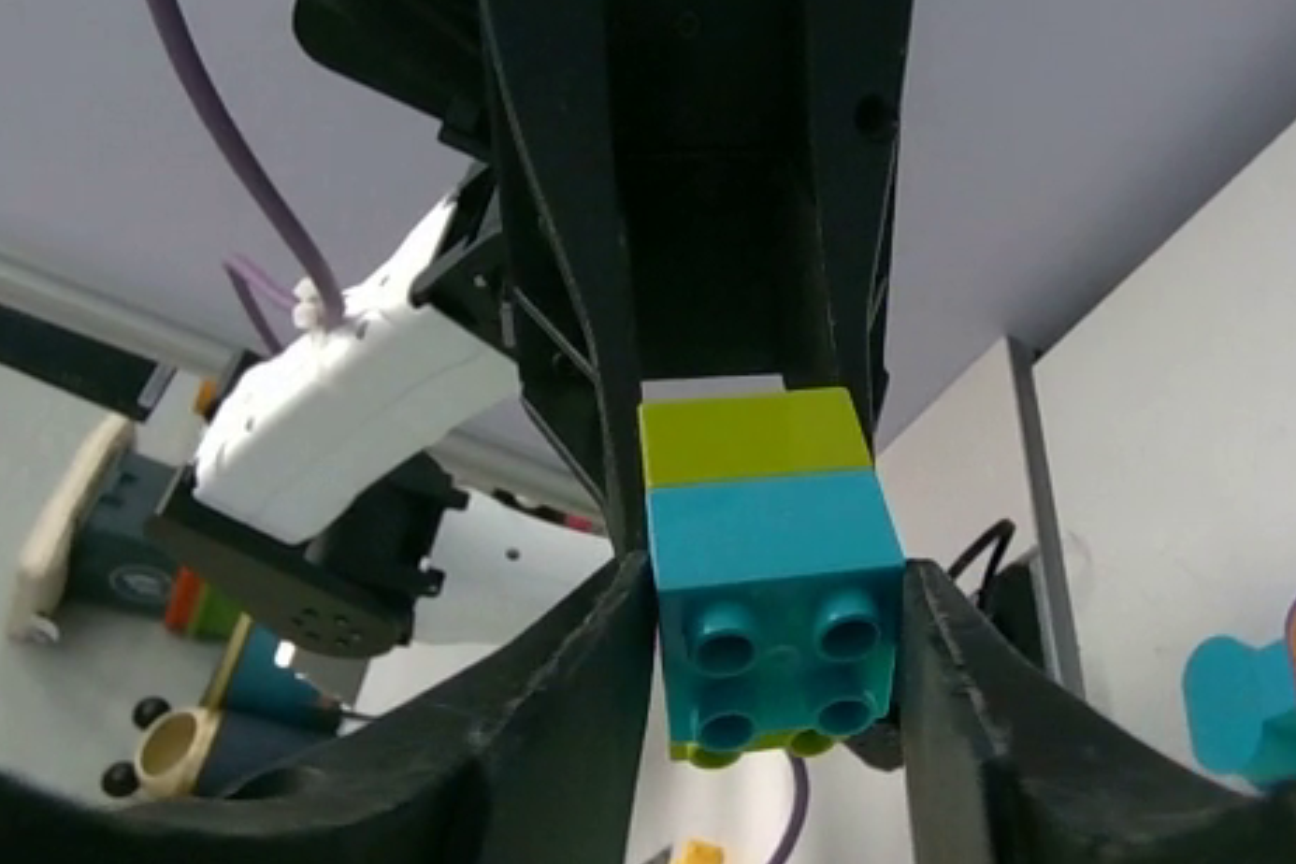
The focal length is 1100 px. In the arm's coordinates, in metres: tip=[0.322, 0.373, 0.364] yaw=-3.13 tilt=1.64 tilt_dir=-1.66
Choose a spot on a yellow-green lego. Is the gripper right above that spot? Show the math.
Yellow-green lego: at (753, 439)
Spot straight below the gripper: (775, 574)
Error right in the image ≈ 0.005 m
Error up in the image ≈ 0.017 m
Image right, in the arm's axes = (cos(yaw), sin(yaw)) = (cos(-3.13), sin(-3.13)) = (-1.000, -0.012)
Image up, in the arm's axes = (-sin(yaw), cos(yaw)) = (0.012, -1.000)
Move = error right × image right + error up × image up = 0.005 × (-1.000, -0.012) + 0.017 × (0.012, -1.000) = (-0.005, -0.017) m
New position = tip + move = (0.322, 0.373) + (-0.005, -0.017) = (0.317, 0.356) m
Distance to move = √((-0.005)² + (-0.017)²) = 0.018 m
Lined up (within 0.02 m)? 0.018 < 0.02, so yes
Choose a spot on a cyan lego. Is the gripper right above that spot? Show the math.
Cyan lego: at (772, 584)
Spot straight below the gripper: (775, 574)
Error right in the image ≈ 0.007 m
Error up in the image ≈ -0.009 m
Image right, in the arm's axes = (cos(yaw), sin(yaw)) = (cos(-3.13), sin(-3.13)) = (-1.000, -0.012)
Image up, in the arm's axes = (-sin(yaw), cos(yaw)) = (0.012, -1.000)
Move = error right × image right + error up × image up = 0.007 × (-1.000, -0.012) + (-0.009) × (0.012, -1.000) = (-0.007, 0.009) m
New position = tip + move = (0.322, 0.373) + (-0.007, 0.009) = (0.315, 0.382) m
Distance to move = √((-0.007)² + 0.009²) = 0.011 m
Lined up (within 0.02 m)? 0.011 < 0.02, so yes
